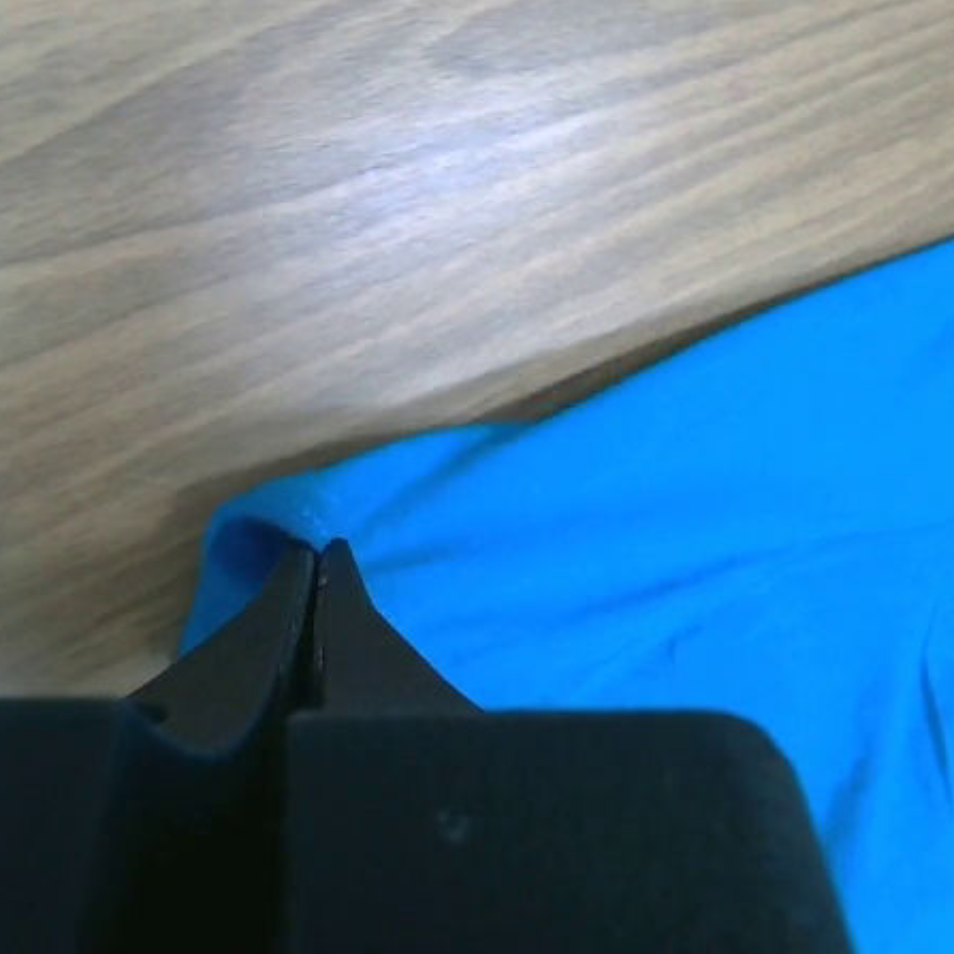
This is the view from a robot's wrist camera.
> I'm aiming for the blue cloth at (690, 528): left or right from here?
Right.
